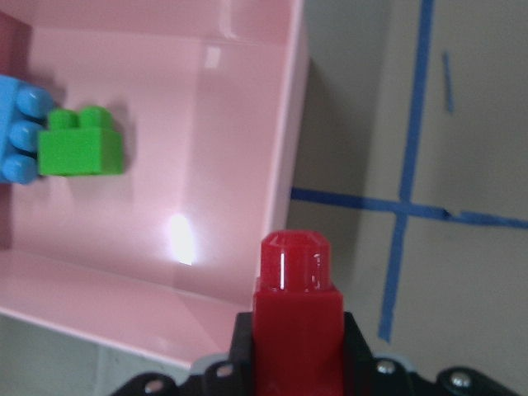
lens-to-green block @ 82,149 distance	13 in
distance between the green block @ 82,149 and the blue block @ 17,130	3 in
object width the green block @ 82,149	3 in
